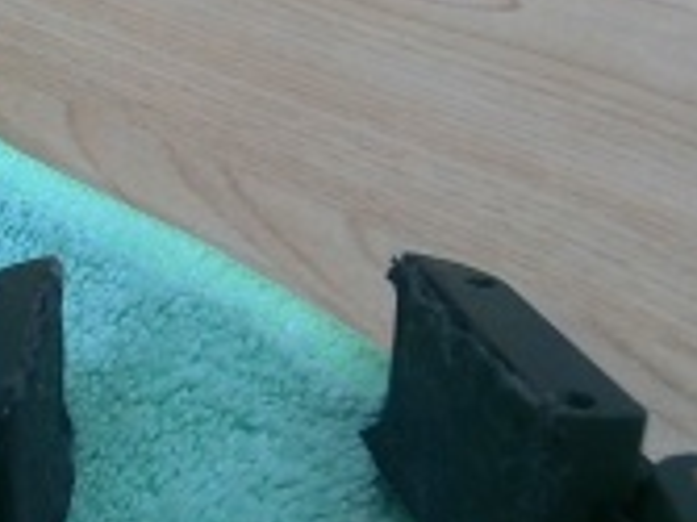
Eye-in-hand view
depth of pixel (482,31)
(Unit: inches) Maybe 6.0 in.
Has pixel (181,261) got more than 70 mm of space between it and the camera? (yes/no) yes
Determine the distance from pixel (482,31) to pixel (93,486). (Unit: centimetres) It's about 9.6 cm.
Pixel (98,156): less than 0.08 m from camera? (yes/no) no
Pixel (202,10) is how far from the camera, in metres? I'd say 0.159 m.
